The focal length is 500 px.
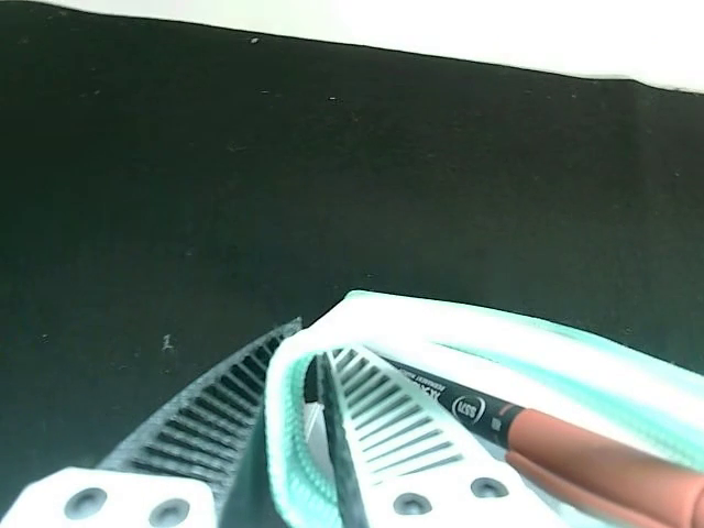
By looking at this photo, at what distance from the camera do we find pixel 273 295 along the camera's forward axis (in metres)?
0.274

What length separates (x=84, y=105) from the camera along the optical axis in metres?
0.290

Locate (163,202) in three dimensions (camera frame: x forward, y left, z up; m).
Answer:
(0.280, 0.106, 0.032)

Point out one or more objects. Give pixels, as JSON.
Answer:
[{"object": "pouch", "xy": [517, 336]}]

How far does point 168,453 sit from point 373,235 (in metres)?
0.215

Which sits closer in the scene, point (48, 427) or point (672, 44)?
point (48, 427)

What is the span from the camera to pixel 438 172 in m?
0.305

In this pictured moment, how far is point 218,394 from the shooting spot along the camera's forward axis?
0.101m

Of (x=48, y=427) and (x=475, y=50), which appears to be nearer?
(x=48, y=427)

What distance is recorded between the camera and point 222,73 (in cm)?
30.5

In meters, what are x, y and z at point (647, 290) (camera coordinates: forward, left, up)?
(0.302, -0.179, -0.019)

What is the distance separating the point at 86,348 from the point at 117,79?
15.7cm

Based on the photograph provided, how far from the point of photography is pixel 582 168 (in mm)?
318

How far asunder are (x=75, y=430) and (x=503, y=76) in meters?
0.323

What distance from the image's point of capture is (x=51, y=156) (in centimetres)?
28.0

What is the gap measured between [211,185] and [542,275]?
20.1 cm

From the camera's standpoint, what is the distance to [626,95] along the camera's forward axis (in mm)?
336
